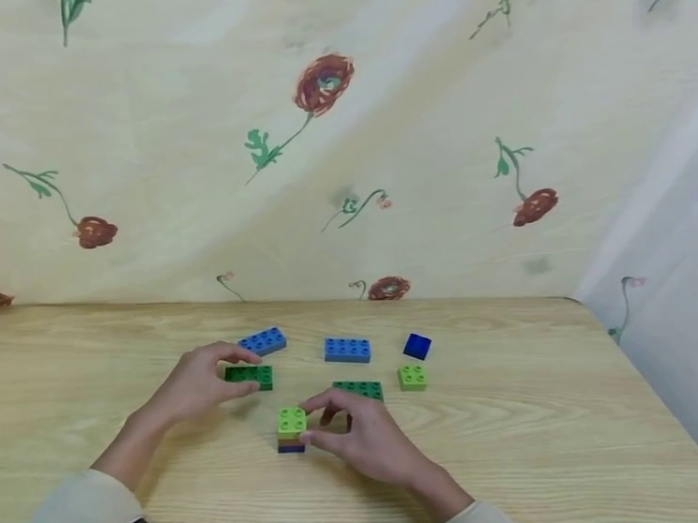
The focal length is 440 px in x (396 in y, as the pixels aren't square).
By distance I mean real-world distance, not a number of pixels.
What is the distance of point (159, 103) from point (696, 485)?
2.508 feet

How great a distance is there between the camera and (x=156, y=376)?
0.586 metres

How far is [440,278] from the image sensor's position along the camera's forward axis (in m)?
0.738

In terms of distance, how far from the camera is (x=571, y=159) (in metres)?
0.601

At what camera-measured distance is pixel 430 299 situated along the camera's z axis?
30.29 inches

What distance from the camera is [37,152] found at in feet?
1.614

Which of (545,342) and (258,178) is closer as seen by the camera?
(258,178)

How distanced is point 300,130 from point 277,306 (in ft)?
1.099

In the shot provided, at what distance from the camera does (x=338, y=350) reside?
0.633m

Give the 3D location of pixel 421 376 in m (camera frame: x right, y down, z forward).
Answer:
(0.095, 0.171, 0.603)

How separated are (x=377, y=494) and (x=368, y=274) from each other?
34.4cm

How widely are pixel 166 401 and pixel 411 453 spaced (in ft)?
0.852

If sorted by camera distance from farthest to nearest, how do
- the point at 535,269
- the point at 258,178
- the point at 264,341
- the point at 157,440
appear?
the point at 535,269, the point at 264,341, the point at 258,178, the point at 157,440

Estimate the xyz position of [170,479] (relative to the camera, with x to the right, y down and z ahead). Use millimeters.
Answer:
(-198, 269, 471)

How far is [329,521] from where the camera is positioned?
1.524 feet

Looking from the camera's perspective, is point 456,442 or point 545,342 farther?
point 545,342

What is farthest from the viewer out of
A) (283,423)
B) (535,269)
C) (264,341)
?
(535,269)

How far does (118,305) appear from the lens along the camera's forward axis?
697 millimetres

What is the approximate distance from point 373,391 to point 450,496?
174 mm

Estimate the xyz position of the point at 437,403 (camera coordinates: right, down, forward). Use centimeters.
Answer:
(11.4, 20.7, 59.4)

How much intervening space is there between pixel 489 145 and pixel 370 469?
1.441 feet

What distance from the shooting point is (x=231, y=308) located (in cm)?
71.2

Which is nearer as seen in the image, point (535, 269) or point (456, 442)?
point (456, 442)
